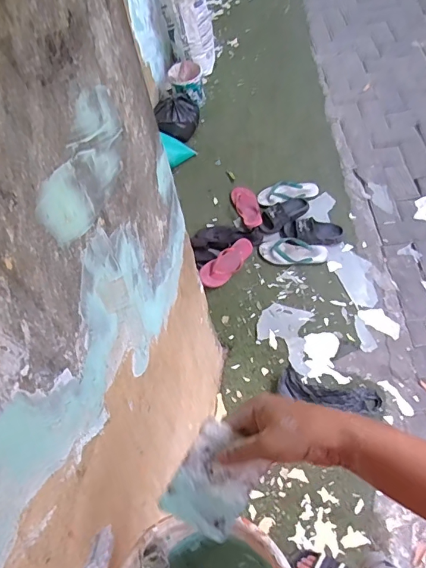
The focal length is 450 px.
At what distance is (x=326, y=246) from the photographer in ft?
5.642

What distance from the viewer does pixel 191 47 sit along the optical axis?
237.3 cm

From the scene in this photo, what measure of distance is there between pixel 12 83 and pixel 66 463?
38.1cm

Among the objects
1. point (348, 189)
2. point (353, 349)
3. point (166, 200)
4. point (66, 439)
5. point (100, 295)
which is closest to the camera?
point (66, 439)

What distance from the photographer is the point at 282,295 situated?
1.627m

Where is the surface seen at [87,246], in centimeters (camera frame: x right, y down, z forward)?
(-14.3, -4.3, 51.4)

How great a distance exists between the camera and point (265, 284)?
1.662 m

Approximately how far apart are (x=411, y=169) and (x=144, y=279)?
168.5 cm

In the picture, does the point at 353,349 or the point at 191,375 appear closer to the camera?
the point at 191,375

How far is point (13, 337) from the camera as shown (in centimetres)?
38.8

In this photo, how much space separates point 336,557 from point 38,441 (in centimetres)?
111.0

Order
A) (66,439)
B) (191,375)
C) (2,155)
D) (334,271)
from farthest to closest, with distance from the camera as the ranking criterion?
(334,271)
(191,375)
(66,439)
(2,155)

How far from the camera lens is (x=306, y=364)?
1.498m

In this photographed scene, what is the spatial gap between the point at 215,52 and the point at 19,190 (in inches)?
99.38

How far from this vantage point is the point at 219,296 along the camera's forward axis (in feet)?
5.403

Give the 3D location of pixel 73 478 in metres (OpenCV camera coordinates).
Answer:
(-0.157, 0.218, 0.504)

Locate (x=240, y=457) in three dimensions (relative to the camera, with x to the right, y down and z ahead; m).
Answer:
(0.027, 0.170, 0.439)

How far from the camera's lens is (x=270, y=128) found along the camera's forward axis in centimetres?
217.6

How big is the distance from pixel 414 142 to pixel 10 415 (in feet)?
7.071

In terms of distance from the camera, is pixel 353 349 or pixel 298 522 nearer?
pixel 298 522

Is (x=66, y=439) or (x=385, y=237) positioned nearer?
(x=66, y=439)

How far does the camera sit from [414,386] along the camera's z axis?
57.07 inches

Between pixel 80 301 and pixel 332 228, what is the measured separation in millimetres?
1410
